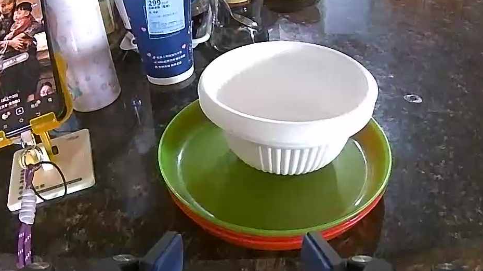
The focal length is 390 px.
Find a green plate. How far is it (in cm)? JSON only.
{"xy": [218, 186], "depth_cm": 30.5}
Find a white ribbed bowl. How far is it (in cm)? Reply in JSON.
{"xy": [287, 103], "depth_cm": 32.1}
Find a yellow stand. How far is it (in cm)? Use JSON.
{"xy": [50, 123], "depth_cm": 28.7}
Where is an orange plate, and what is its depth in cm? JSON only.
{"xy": [270, 239], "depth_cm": 24.7}
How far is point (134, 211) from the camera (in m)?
0.307
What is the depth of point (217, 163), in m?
0.325
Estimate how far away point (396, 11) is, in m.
0.619
